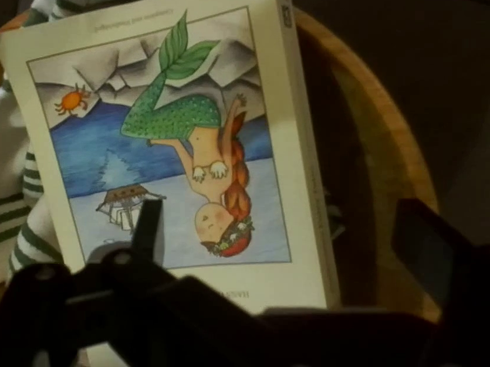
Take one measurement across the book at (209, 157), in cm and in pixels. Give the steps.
True size ~ 13.2 cm
Opposite edges: (46, 201), (312, 131)
Apparent size = sqrt((312 - 46)**2 + (201 - 131)**2) = 275 px
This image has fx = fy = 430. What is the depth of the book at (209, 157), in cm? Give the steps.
Distance = focal length * true size / apparent size = 430 * 13.2 / 275 = 20.6 cm
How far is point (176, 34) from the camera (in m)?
0.191
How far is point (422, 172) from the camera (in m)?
0.178
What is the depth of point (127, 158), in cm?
20.5
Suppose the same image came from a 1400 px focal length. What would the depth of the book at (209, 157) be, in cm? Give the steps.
Distance = focal length * true size / apparent size = 1400 * 13.2 / 275 = 67.2 cm
